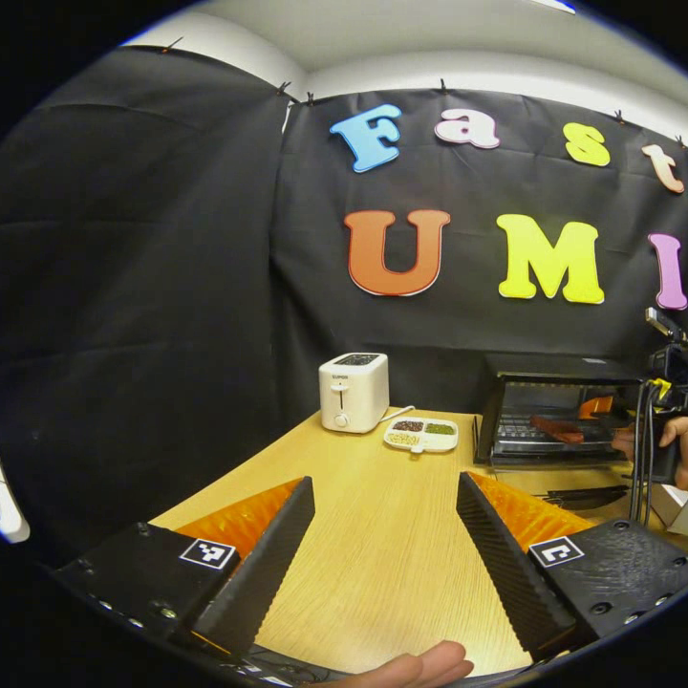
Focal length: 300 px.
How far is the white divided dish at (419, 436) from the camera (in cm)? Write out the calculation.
Actual size ≈ 15.3 cm
Opposite edges: (385, 431), (458, 439)
Apparent size = sqrt((458 - 385)^2 + (439 - 431)^2) = 73 px
Depth = focal length * actual size / apparent size = 300 * 15.3 / 73 = 62.9 cm
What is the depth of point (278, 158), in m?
0.774
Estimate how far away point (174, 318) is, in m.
0.582
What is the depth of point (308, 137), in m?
0.787
